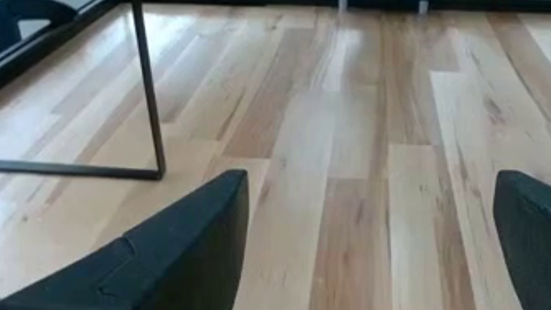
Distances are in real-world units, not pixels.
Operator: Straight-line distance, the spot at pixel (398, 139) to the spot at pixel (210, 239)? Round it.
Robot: About 14 inches.
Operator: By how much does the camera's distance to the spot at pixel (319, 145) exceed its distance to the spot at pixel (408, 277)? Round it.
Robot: About 5 inches.
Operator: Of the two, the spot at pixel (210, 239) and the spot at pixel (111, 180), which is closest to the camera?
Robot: The spot at pixel (210, 239).
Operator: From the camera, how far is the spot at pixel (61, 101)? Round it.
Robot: About 20 inches.
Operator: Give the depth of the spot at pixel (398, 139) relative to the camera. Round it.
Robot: About 17 inches.
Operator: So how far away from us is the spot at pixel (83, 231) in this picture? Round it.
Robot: About 14 inches.
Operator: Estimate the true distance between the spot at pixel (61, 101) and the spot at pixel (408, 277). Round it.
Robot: About 14 inches.
